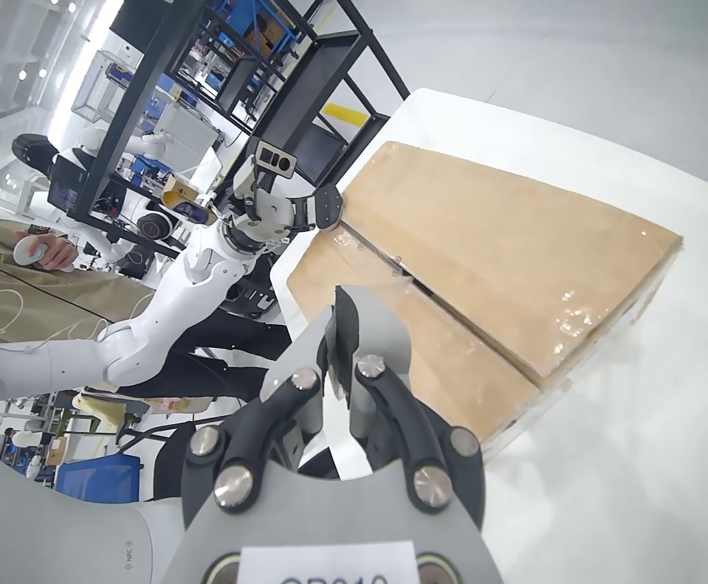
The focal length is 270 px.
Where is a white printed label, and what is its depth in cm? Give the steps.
Location: (329, 562)
Endpoints: (240, 562), (416, 562)
Size in pixels = 416 - 240 = 176 px
Actual size ≈ 3.3 cm
Depth = focal length × actual size / size in pixels = 270 × 3.3 / 176 = 5.1 cm
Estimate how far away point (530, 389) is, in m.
0.168
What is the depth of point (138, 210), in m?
1.333
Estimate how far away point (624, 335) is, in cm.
25.5
